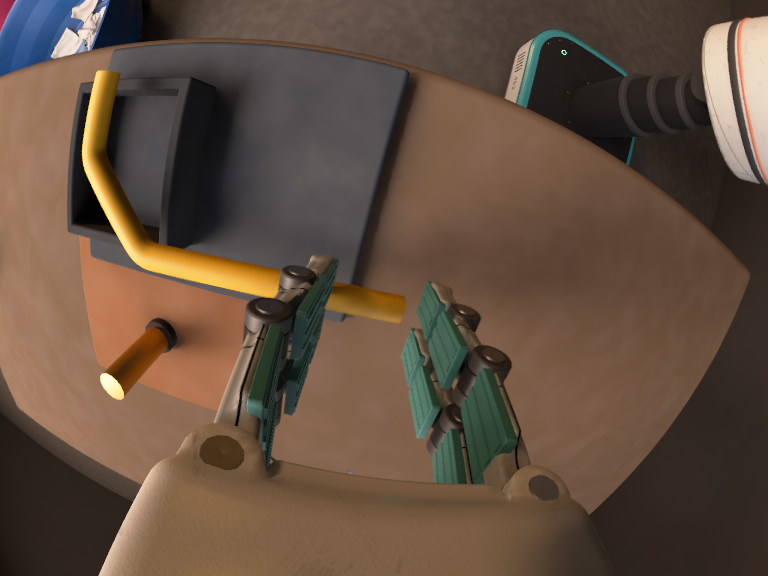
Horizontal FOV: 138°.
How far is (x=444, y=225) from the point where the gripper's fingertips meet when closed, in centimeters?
10.4

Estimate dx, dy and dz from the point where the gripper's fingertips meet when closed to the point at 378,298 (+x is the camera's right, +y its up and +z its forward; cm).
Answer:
(0.4, 1.4, 2.2)

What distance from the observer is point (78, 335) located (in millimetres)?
239

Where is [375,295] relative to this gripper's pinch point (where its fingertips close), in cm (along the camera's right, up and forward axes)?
(0.2, 1.5, 2.2)

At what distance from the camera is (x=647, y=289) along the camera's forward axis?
24.3 cm

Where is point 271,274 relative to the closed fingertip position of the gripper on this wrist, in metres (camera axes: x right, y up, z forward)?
(-0.051, 0.026, 0.008)

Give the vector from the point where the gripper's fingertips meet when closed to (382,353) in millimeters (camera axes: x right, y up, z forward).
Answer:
(5, -33, 105)

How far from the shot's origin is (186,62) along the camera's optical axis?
0.150 m

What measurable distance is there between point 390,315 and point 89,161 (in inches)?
7.69

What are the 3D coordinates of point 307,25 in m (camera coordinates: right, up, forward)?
(-0.247, 0.849, 0.768)

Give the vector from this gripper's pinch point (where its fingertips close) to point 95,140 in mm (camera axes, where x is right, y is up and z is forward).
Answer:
(-152, 100, -36)

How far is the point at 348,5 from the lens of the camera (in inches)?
29.39

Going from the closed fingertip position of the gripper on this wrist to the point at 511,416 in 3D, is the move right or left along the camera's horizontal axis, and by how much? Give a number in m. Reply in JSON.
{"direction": "right", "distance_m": 0.040}

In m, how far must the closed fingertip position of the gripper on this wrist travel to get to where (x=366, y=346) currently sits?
0.106

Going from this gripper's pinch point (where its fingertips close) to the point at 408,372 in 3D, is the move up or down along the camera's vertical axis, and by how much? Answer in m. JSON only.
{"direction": "down", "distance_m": 0.023}

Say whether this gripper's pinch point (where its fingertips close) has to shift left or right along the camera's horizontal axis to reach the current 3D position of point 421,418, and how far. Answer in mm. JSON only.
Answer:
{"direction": "right", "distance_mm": 21}

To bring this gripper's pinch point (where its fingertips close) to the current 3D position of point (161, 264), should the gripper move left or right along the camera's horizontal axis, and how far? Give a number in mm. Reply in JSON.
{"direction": "left", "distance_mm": 111}

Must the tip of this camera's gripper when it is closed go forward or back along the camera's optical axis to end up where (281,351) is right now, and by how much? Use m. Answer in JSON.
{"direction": "back", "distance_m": 0.059}
